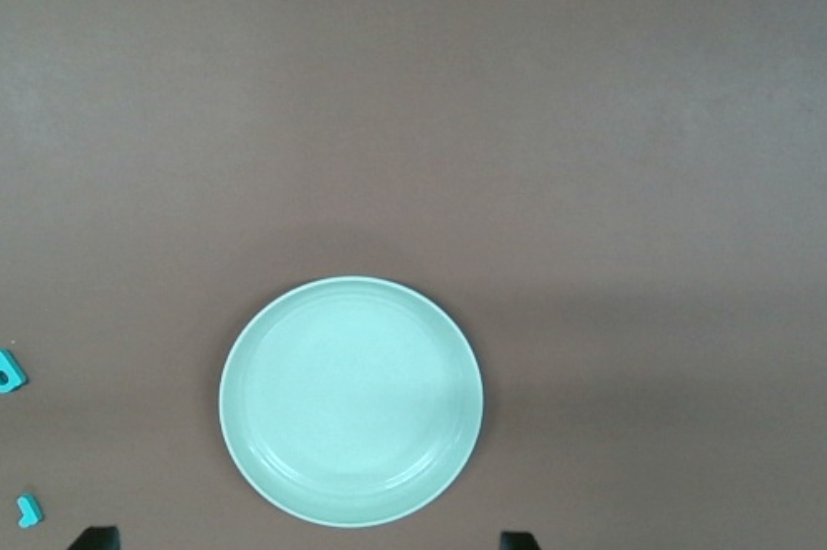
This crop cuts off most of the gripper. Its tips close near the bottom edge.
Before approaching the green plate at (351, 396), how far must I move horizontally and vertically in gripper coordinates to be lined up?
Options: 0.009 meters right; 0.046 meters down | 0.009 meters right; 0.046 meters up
0.009 meters right; 0.046 meters down
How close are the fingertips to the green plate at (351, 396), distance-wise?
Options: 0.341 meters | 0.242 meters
0.341 meters
